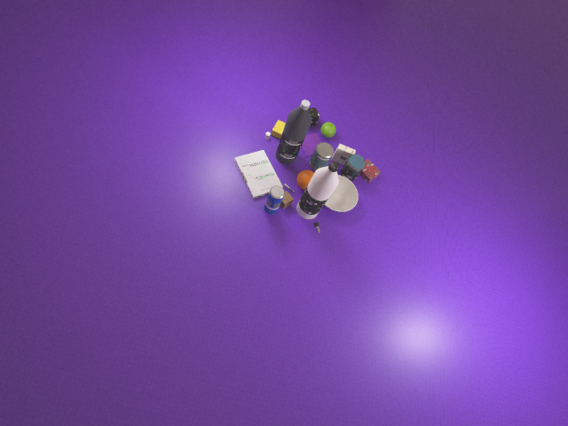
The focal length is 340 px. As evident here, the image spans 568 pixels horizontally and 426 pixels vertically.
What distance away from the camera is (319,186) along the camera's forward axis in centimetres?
112.2

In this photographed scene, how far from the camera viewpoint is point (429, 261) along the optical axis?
4.475 feet

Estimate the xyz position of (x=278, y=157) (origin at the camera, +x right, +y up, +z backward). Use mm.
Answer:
(-24, 227, -1403)

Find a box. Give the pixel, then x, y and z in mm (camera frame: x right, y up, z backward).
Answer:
(343, 153), at (245, 245, -1423)

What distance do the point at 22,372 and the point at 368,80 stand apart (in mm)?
1798

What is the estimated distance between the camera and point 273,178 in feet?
4.450

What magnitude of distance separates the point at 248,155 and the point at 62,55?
2.874 ft

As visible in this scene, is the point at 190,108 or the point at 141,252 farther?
the point at 190,108

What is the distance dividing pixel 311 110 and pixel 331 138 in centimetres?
15.3

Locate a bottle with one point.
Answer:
(294,134)

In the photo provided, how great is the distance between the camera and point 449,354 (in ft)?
3.985

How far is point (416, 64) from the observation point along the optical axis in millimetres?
1900

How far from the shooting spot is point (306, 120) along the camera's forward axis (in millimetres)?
1202

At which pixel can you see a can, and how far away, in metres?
(321, 155), 1.340 metres

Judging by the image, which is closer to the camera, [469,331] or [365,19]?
[469,331]

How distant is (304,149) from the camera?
146.7cm

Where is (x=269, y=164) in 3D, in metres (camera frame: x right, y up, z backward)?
(-0.059, 0.195, -1.381)

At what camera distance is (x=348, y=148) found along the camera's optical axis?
1.415 metres

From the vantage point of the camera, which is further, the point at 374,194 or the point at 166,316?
the point at 374,194

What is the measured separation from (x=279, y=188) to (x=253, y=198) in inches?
6.05
